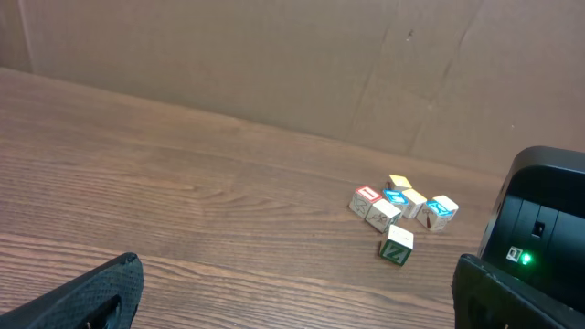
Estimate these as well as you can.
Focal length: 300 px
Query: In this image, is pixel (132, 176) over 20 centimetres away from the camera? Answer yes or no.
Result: yes
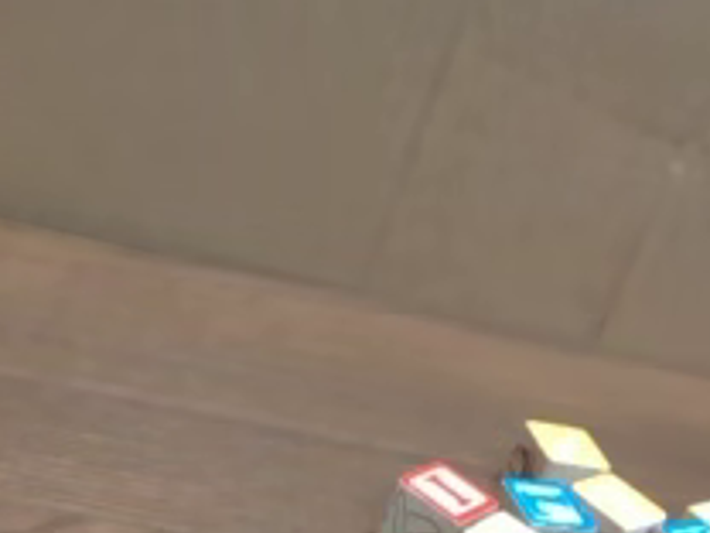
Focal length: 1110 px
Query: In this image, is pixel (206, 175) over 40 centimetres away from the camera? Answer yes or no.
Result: yes
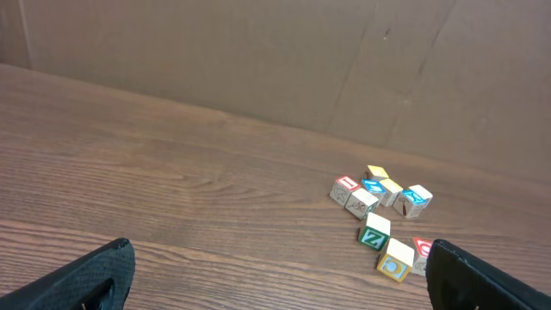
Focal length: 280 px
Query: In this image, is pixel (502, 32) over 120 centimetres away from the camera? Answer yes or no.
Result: no
